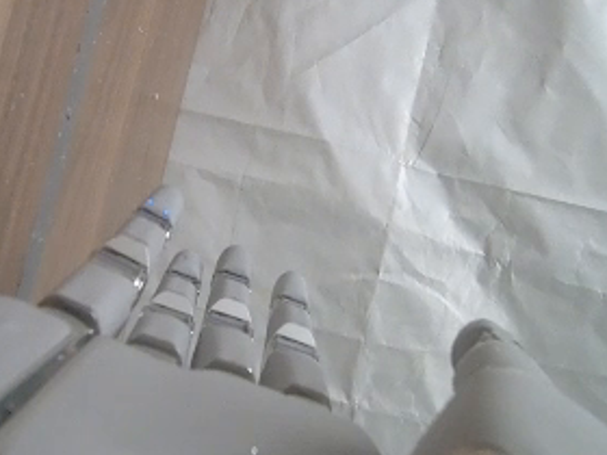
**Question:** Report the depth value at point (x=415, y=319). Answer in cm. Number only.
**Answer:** 52.6

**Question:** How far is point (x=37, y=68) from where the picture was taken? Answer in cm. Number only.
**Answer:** 21.2

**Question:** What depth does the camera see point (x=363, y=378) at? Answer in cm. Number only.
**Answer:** 51.7

